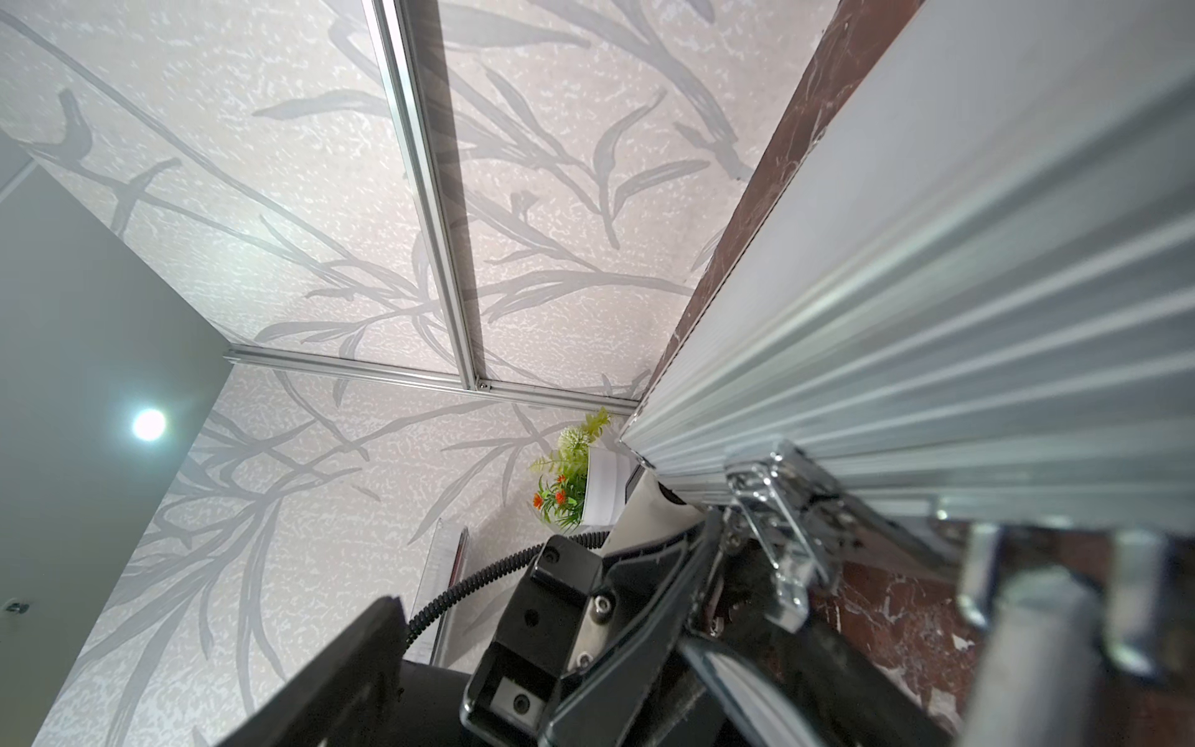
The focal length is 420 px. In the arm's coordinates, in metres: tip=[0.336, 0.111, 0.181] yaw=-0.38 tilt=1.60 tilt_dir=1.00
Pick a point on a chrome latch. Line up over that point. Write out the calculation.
Chrome latch: at (783, 518)
Where the gripper would land: (731, 637)
Error right in the image ≈ 0.029 m
Error up in the image ≈ 0.003 m
Image right, in the arm's axes = (cos(yaw), sin(yaw)) = (cos(-0.38), sin(-0.38)) = (0.929, -0.371)
Image up, in the arm's axes = (-sin(yaw), cos(yaw)) = (0.371, 0.929)
Move = error right · image right + error up · image up = 0.029 · (0.929, -0.371) + 0.003 · (0.371, 0.929) = (0.028, -0.008) m
Target = tip + move = (0.336, 0.111) + (0.028, -0.008) = (0.364, 0.103) m
Length of the move = √(0.028² + (-0.008)²) = 0.029 m
Lined up to begin with (within 0.02 m)? 0.029 ≥ 0.02, so no
